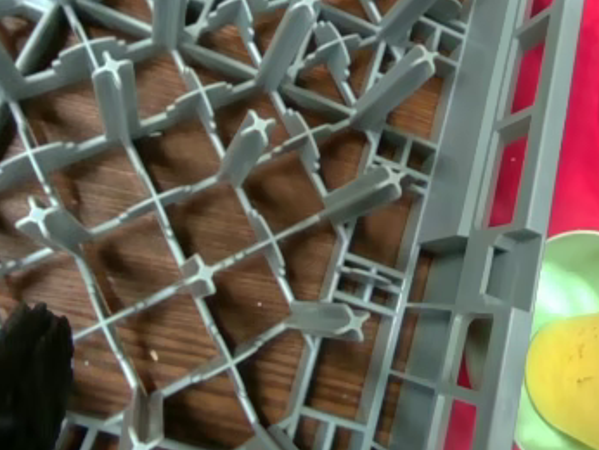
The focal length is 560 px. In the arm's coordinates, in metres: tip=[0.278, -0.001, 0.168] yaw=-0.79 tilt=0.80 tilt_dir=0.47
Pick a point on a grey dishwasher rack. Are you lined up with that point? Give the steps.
Grey dishwasher rack: at (225, 89)
Going straight down, the gripper lands at: (224, 321)
Offset right in the image ~ -0.010 m
Offset up in the image ~ 0.104 m
Image right, in the arm's axes = (cos(yaw), sin(yaw)) = (cos(-0.79), sin(-0.79)) = (0.704, -0.710)
Image up, in the arm's axes = (-sin(yaw), cos(yaw)) = (0.710, 0.704)
Move = offset right * image right + offset up * image up = -0.010 * (0.704, -0.710) + 0.104 * (0.710, 0.704) = (0.067, 0.080) m
Target = tip + move = (0.278, -0.001) + (0.067, 0.080) = (0.345, 0.079) m
Distance to move = sqrt(0.067**2 + 0.080**2) = 0.104 m
Lined up (within 0.02 m)? 0.104 >= 0.02, so no
